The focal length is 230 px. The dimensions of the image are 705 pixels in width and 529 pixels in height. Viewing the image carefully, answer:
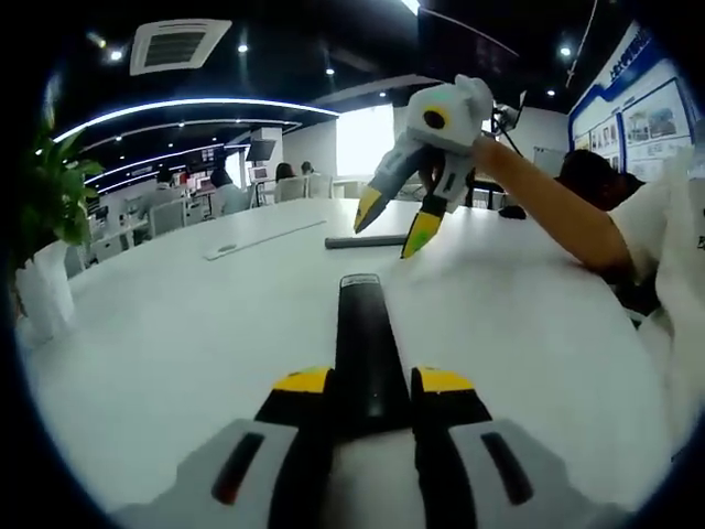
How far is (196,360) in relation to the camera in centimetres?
12.6

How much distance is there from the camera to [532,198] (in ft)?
0.804

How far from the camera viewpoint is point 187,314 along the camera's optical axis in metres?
0.179

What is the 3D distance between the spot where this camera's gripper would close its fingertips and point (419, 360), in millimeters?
38

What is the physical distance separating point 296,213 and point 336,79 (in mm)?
4126

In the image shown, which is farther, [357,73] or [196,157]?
[357,73]

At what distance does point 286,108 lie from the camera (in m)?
4.113

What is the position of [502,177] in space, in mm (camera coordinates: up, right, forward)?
(120, 180, 255)

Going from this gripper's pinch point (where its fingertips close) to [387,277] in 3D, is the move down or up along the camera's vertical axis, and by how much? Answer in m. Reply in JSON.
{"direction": "up", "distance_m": 0.041}

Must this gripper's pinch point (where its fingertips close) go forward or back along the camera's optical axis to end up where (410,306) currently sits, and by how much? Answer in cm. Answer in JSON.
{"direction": "forward", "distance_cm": 7.0}

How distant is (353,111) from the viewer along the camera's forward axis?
14.793ft

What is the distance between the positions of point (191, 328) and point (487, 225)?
569mm

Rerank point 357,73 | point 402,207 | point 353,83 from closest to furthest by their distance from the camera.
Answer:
1. point 402,207
2. point 357,73
3. point 353,83

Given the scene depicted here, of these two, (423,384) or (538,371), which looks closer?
(423,384)

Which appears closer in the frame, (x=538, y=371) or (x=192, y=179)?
(x=538, y=371)

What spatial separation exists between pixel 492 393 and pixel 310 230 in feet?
1.409

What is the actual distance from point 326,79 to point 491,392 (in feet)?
15.512

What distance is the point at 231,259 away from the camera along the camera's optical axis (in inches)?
12.69

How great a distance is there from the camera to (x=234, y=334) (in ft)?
0.522

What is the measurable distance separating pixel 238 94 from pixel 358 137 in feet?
9.324

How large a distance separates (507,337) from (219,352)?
21.5 centimetres

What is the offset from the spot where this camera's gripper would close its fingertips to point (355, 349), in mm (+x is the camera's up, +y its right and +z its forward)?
(3, -5, 5)

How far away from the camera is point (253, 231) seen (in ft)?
1.609

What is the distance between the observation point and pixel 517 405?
0.092 meters

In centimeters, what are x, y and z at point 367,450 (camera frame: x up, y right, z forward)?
(-8.3, 0.0, 8.2)

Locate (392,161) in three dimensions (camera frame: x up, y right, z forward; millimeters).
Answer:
(116, 27, 234)

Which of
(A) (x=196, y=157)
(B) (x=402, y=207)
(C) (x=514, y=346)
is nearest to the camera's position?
(C) (x=514, y=346)
